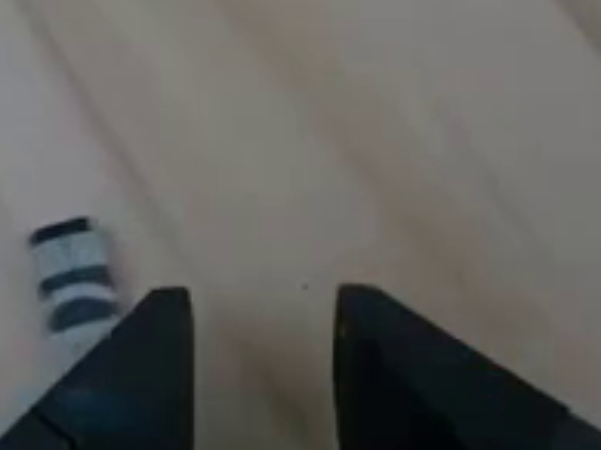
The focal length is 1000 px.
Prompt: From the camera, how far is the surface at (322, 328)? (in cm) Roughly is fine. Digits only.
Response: 12

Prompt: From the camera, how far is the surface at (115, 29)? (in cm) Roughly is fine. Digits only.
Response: 13

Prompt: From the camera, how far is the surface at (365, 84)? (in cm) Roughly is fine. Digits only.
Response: 12

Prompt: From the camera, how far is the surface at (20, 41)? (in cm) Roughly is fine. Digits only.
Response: 13

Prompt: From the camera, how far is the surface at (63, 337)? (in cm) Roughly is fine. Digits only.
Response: 12

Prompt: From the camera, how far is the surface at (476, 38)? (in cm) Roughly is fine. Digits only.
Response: 12

